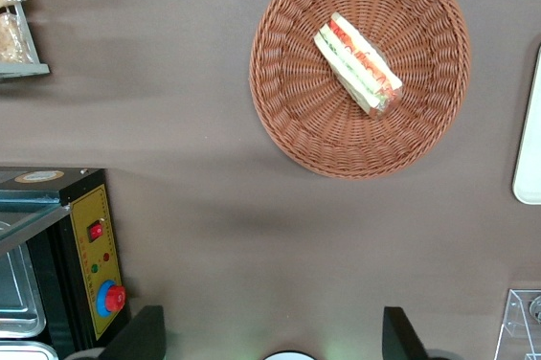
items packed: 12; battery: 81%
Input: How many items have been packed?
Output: 12 items
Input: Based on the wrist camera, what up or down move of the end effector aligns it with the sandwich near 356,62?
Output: Up by 162 millimeters.
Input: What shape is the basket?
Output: The basket is round.
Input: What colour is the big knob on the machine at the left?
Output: The knob is red and blue.
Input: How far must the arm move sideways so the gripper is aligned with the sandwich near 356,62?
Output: Right by 78 millimeters.
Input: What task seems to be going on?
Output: Handling a wrapped sandwich
